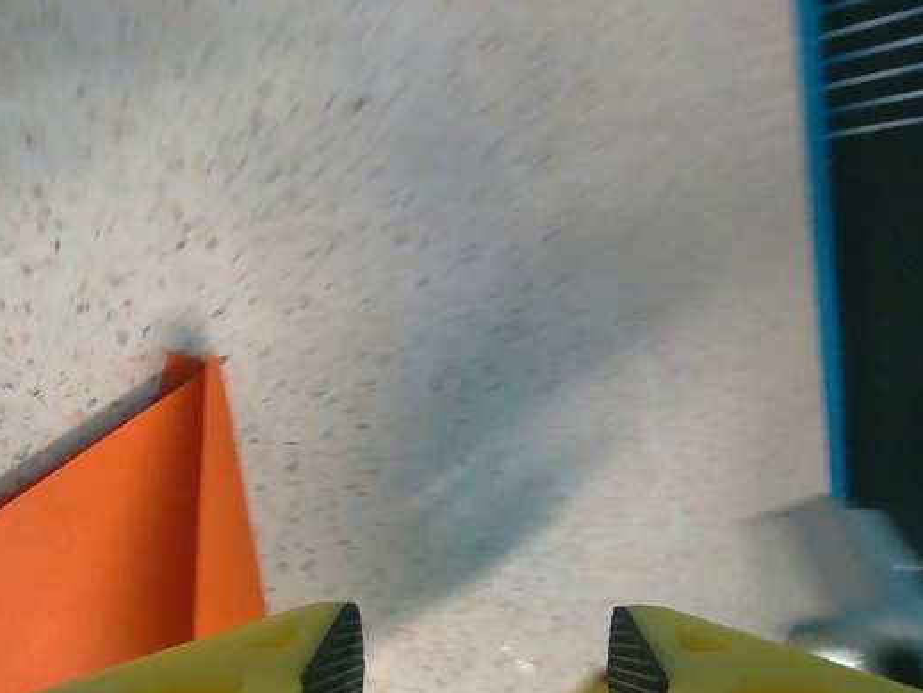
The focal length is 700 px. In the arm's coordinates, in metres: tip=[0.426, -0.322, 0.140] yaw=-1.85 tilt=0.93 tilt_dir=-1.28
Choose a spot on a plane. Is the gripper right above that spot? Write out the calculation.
Plane: pixel (102, 544)
Spot straight below the gripper: (133, 509)
Offset right in the image: about -0.007 m
Offset up in the image: about -0.007 m
Image right, in the arm's axes = (cos(yaw), sin(yaw)) = (cos(-1.85), sin(-1.85)) = (-0.276, -0.961)
Image up, in the arm's axes = (-sin(yaw), cos(yaw)) = (0.961, -0.276)
Move = offset right * image right + offset up * image up = -0.007 * (-0.276, -0.961) + (-0.007) * (0.961, -0.276) = (-0.005, 0.009) m
New position = tip + move = (0.426, -0.322) + (-0.005, 0.009) = (0.421, -0.313) m
Length of the move = sqrt((-0.005)^2 + 0.009^2) = 0.010 m
Lined up (within 0.02 m)? 0.010 < 0.02, so yes
